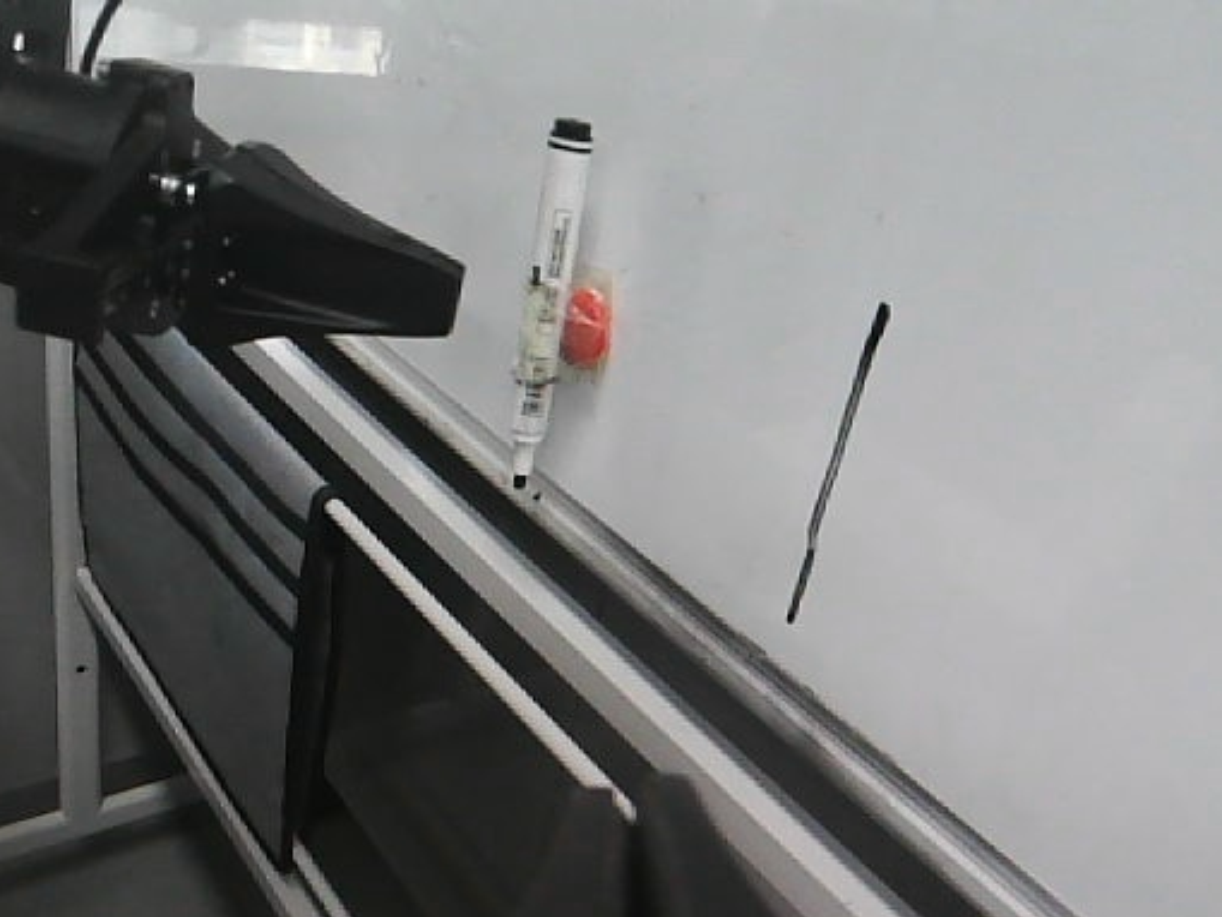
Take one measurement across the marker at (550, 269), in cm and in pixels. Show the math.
Physical size ≈ 13.8 cm
Opposite edges: (518, 489), (573, 121)
Size in pixels = √((573 − 518)² + (489 − 121)²) = 372 px
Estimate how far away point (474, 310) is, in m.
0.495
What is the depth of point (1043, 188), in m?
0.288
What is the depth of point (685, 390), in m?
0.399
